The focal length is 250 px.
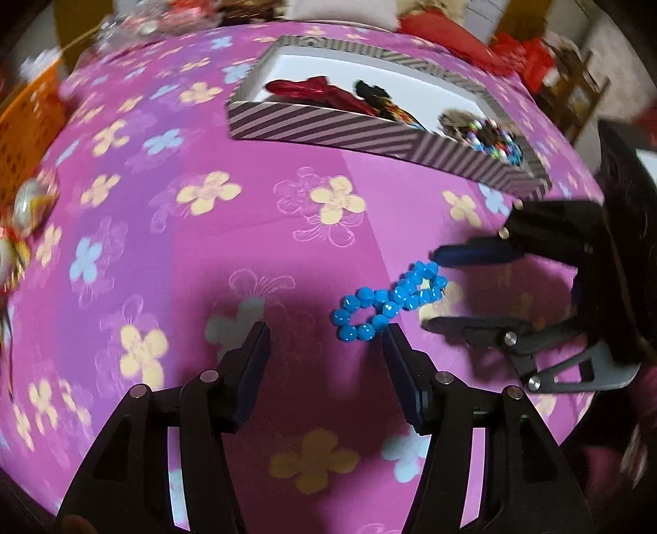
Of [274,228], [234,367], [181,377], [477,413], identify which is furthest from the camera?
[274,228]

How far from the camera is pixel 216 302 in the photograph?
0.130 m

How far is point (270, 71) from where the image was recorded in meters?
0.235

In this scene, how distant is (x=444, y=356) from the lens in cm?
13.5

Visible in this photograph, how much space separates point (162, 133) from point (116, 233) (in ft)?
0.366

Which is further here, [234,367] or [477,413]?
[234,367]

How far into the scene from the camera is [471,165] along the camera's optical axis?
7.29 inches

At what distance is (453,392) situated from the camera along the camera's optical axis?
0.220 ft

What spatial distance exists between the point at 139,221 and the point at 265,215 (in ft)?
0.310

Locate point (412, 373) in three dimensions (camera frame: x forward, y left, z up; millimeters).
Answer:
(81, -31, -37)

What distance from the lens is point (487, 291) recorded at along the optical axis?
15.8cm

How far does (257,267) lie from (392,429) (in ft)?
0.391

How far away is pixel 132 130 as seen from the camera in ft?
0.574

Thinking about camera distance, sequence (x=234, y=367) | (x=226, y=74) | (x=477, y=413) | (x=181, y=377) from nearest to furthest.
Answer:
(x=477, y=413), (x=234, y=367), (x=181, y=377), (x=226, y=74)

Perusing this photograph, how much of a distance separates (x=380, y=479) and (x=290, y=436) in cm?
5.8

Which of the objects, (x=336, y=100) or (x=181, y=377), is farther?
(x=336, y=100)

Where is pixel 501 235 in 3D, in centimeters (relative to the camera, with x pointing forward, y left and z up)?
(12.9, -11.0, 2.1)

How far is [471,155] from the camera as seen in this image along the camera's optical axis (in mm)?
174

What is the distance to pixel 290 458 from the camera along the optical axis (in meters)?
0.102

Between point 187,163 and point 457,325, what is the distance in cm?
21.8

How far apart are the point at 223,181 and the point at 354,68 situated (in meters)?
0.264

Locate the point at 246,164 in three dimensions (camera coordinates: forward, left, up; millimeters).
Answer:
(172, 59, 78)

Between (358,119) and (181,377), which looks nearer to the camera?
(181,377)
